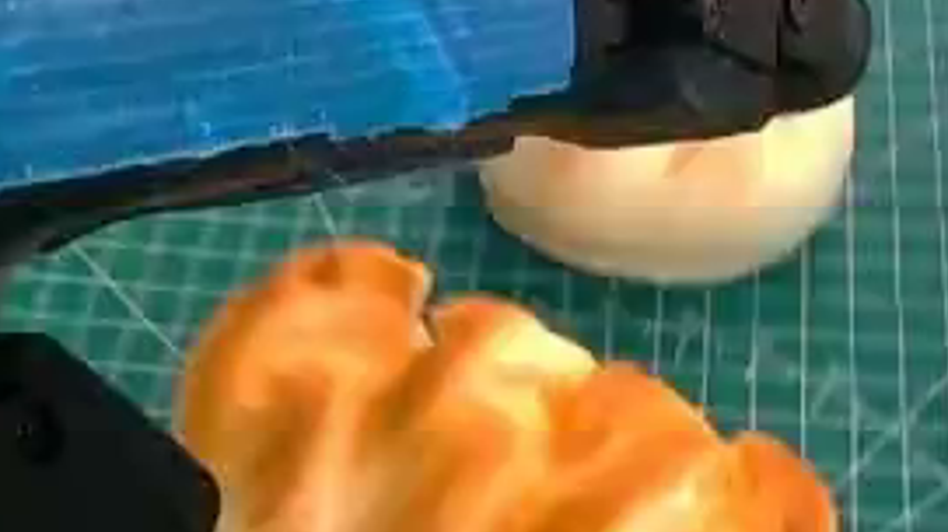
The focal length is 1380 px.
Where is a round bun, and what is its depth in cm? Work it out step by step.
Location: (718, 211)
Endpoints: (500, 224), (841, 183)
Span in the image = sqrt((841 - 500)**2 + (224 - 183)**2) = 343 px
True span ~ 6.8 cm
Distance = focal length * true span / span in the image = 1380 * 6.8 / 343 = 27.4 cm
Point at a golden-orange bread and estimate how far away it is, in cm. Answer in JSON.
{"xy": [501, 509], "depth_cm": 20.1}
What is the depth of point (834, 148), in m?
0.261
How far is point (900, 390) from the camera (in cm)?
26.8
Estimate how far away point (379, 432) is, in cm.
20.9
